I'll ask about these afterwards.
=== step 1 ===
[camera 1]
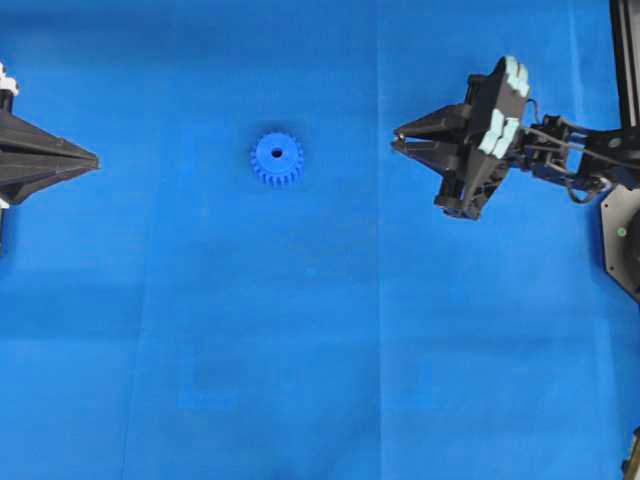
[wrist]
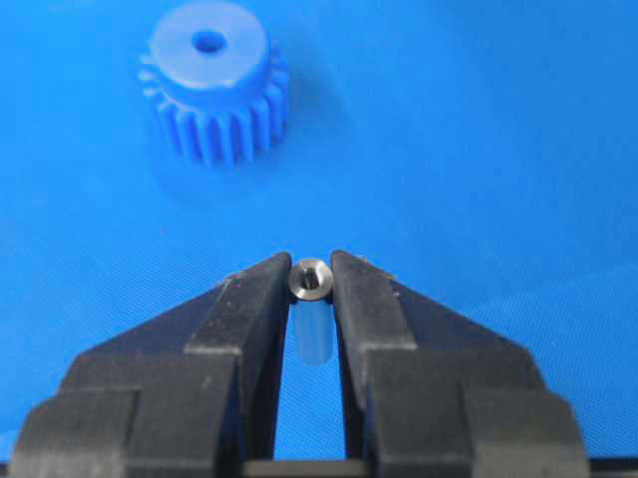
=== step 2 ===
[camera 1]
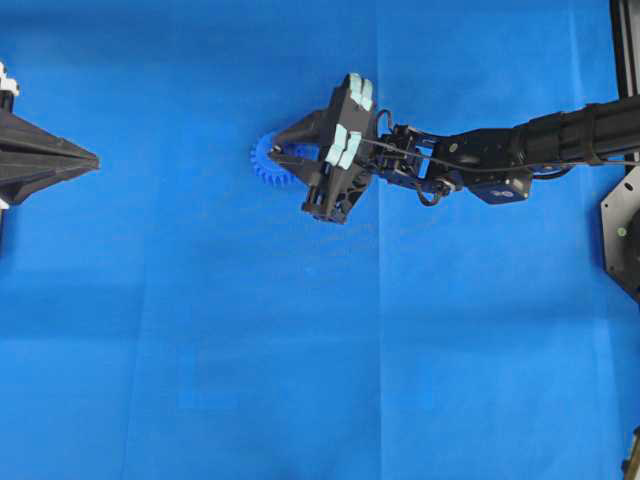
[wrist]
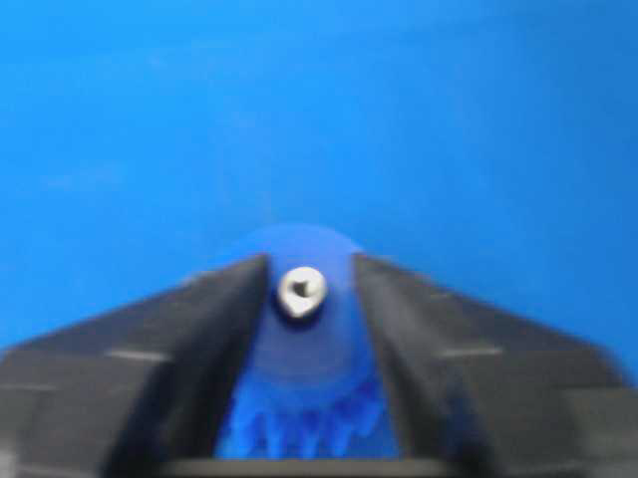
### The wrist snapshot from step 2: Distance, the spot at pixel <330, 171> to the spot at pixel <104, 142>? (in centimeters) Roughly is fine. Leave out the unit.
7

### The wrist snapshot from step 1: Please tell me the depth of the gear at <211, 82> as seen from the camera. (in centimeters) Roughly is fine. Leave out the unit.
24

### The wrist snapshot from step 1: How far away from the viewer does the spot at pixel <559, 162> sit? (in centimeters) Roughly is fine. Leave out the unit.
29

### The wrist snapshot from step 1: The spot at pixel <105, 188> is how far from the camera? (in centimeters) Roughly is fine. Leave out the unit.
27

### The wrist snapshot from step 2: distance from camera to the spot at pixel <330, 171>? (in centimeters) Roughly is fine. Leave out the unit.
21

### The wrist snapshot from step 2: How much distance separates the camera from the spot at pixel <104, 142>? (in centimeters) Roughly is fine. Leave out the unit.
21

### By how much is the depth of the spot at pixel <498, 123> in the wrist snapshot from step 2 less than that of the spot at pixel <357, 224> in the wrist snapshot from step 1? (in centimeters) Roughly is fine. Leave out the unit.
6

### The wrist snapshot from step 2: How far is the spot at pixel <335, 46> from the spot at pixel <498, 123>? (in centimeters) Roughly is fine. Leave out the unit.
6

